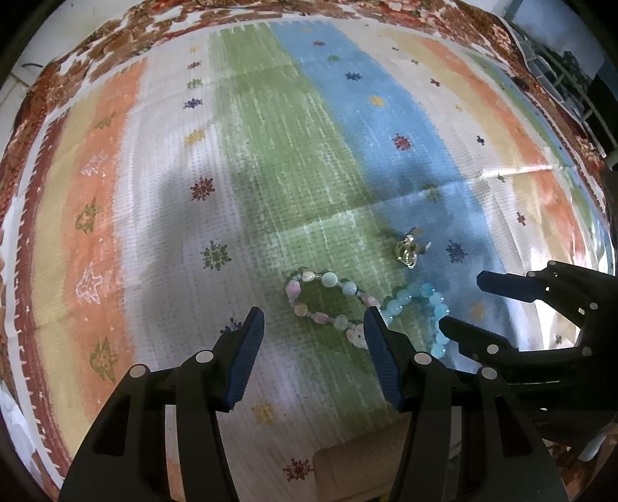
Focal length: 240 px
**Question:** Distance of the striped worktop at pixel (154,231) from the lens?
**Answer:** Around 157mm.

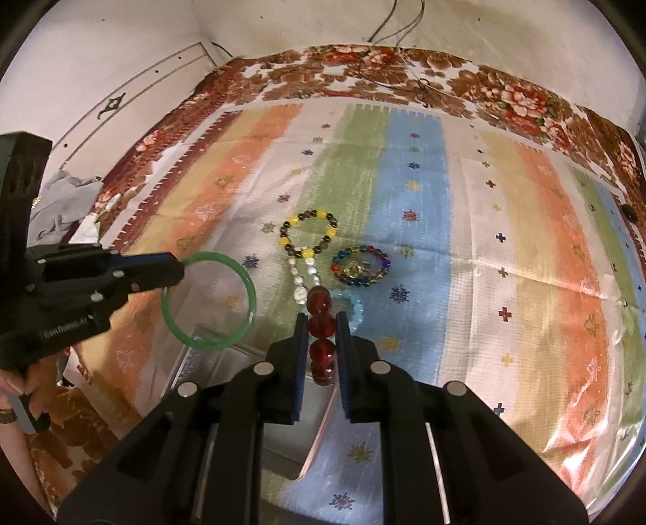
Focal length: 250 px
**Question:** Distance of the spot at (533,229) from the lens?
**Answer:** Around 286mm.

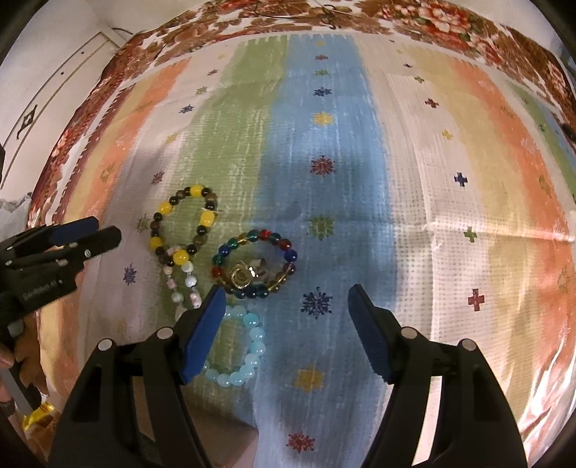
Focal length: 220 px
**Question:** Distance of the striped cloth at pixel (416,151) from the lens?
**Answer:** Around 182mm.

